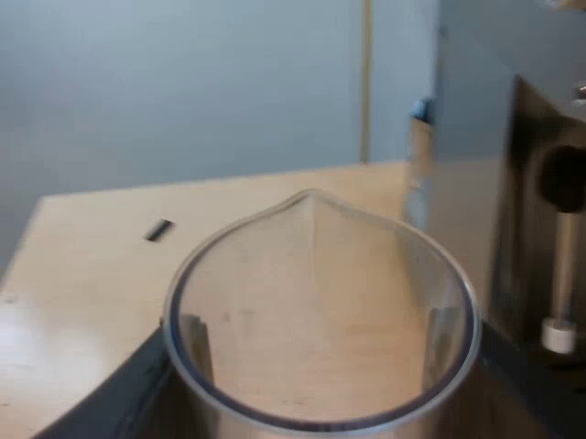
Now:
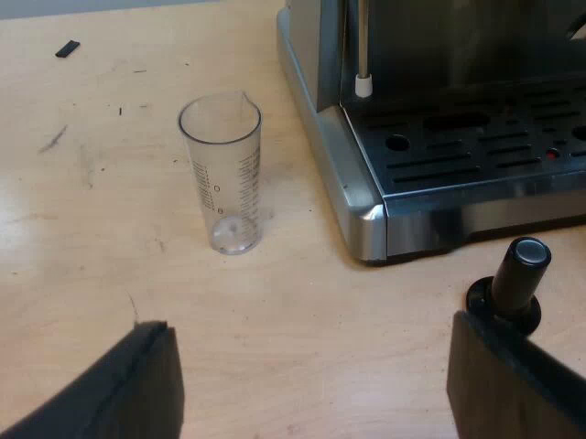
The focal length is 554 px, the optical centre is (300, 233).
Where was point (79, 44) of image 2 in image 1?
[171, 224]
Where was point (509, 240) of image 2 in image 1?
out of view
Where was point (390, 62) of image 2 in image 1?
out of view
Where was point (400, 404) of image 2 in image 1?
out of view
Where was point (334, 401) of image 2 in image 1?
out of view
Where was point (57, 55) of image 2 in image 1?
[145, 238]
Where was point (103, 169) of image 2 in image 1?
hidden
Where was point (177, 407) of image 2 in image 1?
on the gripper
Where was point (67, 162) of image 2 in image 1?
hidden
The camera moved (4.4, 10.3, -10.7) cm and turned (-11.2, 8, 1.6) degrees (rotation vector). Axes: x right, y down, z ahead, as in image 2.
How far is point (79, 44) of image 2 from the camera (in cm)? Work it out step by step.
Match in image 1: (171, 224)
Lens distortion: small
Without the rotation = (171, 224) rotated by (11.2, -8, -1.6) degrees = (80, 116)
Parallax in y = 116 - 44 = 72 px
Pixels from centre = 116 - 233 = -117 px
Depth = (focal length × move down - pixels from centre × move ahead) / parallax = (554 × 10.3 - (-117) × (-10.7)) / 72 = (5706.2 - 1251.9) / 72 = 4454.3 / 72 = 61.9 cm
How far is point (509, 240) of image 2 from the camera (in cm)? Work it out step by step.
Match in image 1: out of view, so can't triangulate
Depth by eye ≈ 43.3 cm
